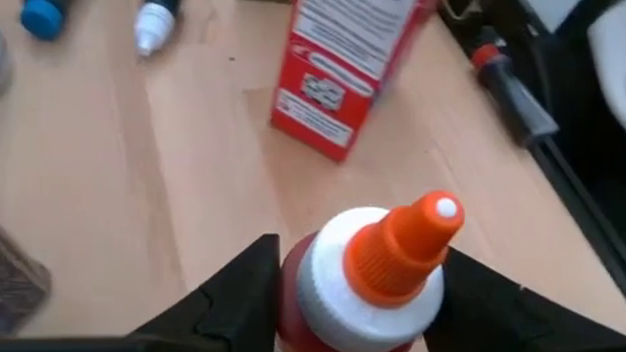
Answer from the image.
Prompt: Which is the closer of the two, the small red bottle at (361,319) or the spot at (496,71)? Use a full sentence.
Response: From the camera's viewpoint, the closer of the small red bottle at (361,319) and the spot at (496,71) is the small red bottle at (361,319).

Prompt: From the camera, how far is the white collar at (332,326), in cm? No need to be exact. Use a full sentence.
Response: From the lens, the white collar at (332,326) is about 8 centimeters away.

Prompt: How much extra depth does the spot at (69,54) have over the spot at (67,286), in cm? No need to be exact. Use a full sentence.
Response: The depth offset of the spot at (69,54) relative to the spot at (67,286) is 5 centimeters.

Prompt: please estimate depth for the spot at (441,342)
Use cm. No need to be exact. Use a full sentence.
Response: The spot at (441,342) lies at roughly 8 centimeters from the camera.

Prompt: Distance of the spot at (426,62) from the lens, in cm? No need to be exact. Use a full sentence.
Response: The spot at (426,62) lies at roughly 26 centimeters from the camera.

